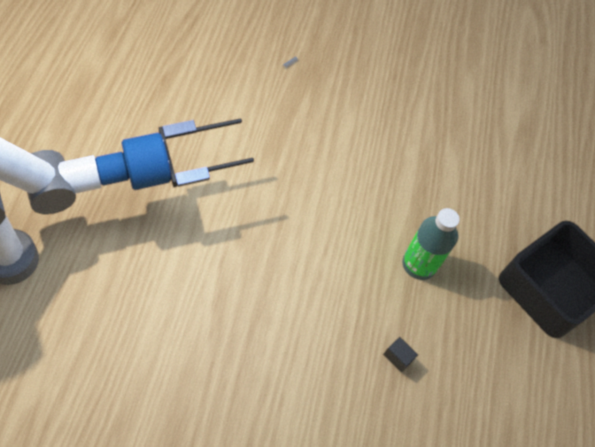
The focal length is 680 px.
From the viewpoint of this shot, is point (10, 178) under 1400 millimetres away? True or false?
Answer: True
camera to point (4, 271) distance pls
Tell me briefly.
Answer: About 977 millimetres.
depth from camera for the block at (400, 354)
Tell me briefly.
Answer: About 989 millimetres from the camera.
